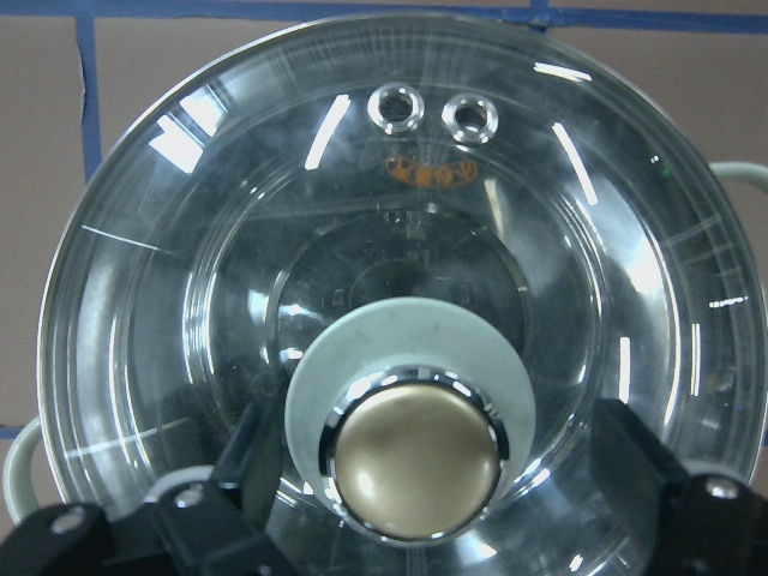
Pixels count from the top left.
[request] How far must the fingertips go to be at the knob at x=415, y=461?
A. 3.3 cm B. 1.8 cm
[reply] A. 3.3 cm
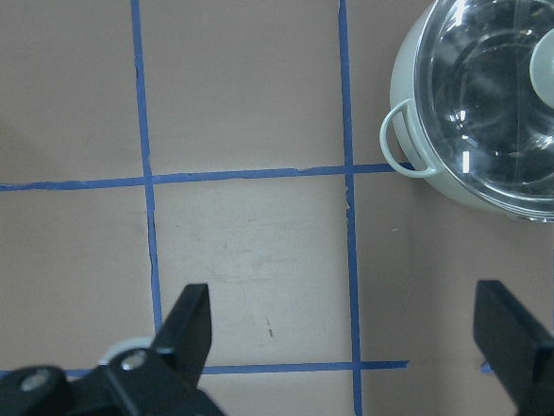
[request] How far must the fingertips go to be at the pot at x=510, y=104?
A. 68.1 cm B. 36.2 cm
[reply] B. 36.2 cm
